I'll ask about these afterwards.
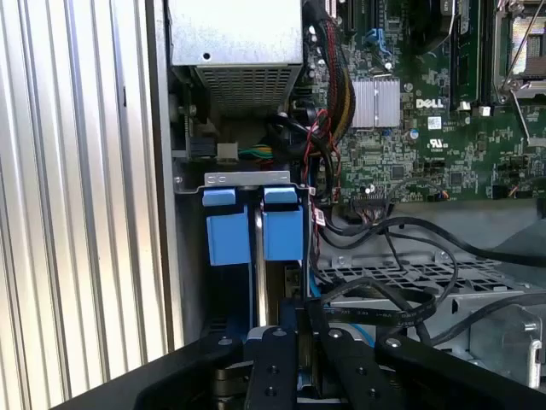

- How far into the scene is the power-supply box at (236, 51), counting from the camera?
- ~158 mm
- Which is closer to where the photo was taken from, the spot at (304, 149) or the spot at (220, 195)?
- The spot at (220, 195)
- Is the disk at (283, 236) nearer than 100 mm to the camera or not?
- No
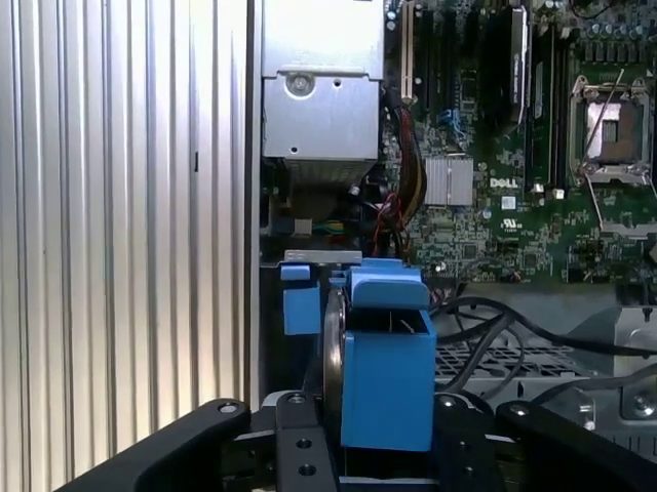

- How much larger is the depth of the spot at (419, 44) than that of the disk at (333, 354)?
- ~250 mm
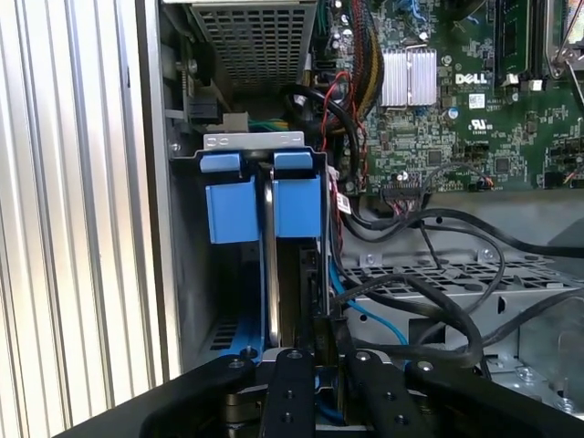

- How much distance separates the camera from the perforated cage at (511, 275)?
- ~268 mm
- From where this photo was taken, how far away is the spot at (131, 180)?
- ~311 mm
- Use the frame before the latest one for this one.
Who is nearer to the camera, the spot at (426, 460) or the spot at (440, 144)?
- The spot at (426, 460)
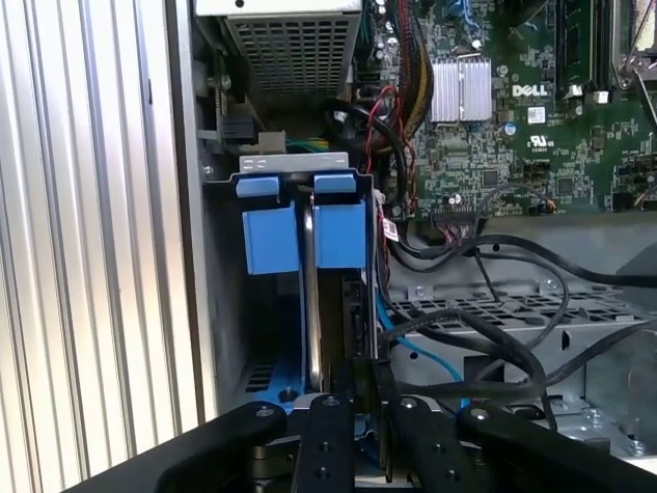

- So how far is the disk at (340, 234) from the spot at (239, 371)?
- ~106 mm
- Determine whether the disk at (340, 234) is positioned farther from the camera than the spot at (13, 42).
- No
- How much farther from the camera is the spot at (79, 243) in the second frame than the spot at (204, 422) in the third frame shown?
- 284 mm
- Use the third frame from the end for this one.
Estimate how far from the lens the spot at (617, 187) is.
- ~382 mm
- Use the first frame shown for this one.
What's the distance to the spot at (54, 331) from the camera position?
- ~325 mm
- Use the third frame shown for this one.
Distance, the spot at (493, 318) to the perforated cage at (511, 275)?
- ~56 mm
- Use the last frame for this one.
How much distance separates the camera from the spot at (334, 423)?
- ~93 mm
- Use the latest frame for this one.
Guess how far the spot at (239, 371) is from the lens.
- ~224 mm
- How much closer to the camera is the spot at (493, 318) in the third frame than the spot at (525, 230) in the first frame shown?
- 42 mm
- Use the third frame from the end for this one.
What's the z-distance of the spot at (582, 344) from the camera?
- ~325 mm
